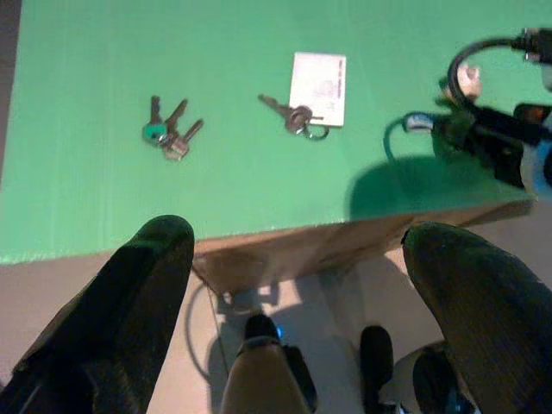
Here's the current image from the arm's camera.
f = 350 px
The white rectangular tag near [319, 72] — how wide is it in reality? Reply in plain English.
Around 5 cm across.
